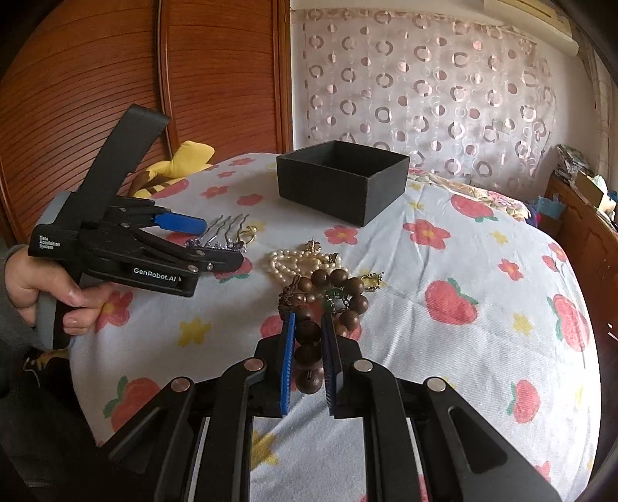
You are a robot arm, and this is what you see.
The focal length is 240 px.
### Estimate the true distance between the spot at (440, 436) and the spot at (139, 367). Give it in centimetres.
17.4

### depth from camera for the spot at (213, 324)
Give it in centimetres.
15.5

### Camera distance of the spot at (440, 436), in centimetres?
4.4

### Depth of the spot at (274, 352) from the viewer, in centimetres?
8.7

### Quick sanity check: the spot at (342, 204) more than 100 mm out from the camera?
Yes.

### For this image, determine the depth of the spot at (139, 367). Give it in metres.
0.122

